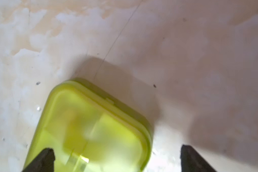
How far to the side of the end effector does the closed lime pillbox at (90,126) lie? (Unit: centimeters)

1.4 centimeters left.

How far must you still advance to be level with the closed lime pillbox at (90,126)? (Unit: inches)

About 0.4 inches.

